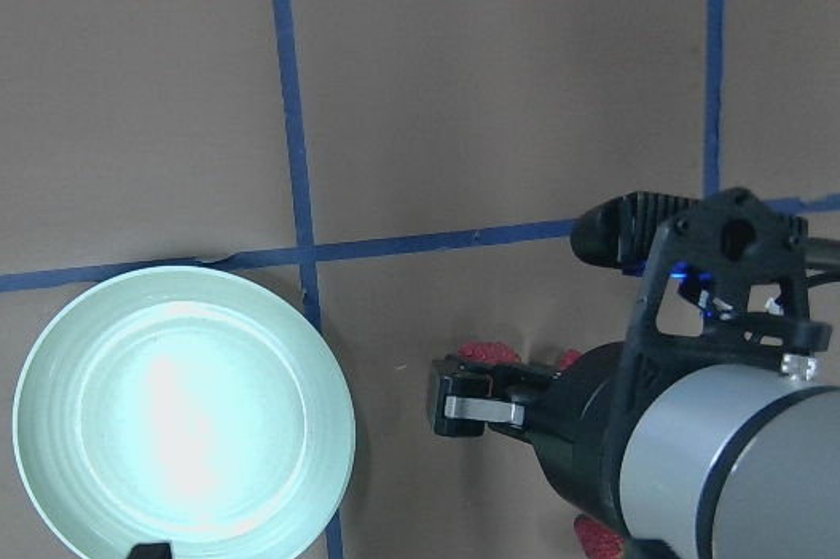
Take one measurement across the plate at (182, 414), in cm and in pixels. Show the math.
Real span ≈ 19.8 cm
Edges: (17, 386), (349, 469)
Apparent span = √((349 − 17)² + (469 − 386)²) = 342 px
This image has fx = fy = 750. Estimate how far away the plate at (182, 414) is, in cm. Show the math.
Depth = focal length × real span / apparent span = 750 × 19.8 / 342 = 43.4 cm
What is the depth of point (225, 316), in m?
0.43
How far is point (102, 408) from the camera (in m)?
0.45
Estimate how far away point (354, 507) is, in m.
0.47
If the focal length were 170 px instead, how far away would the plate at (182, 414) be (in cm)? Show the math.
Depth = focal length × real span / apparent span = 170 × 19.8 / 342 = 9.8 cm
